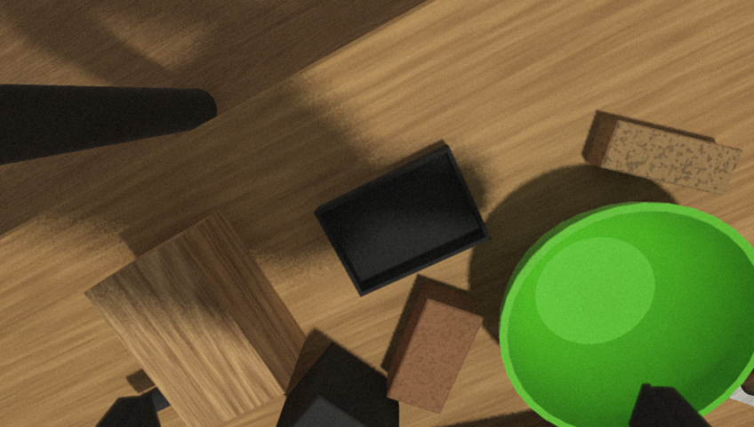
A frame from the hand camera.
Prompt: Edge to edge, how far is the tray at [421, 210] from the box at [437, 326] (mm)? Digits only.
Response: 10

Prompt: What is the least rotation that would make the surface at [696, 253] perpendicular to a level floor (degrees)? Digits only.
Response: 32

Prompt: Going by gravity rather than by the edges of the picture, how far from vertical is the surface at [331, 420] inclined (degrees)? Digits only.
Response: 90

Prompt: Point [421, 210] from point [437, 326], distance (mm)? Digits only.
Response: 51

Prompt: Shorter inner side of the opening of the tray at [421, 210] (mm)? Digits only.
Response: 41

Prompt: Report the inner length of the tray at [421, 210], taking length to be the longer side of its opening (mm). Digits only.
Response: 60

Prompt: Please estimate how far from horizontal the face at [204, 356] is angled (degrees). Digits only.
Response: 0

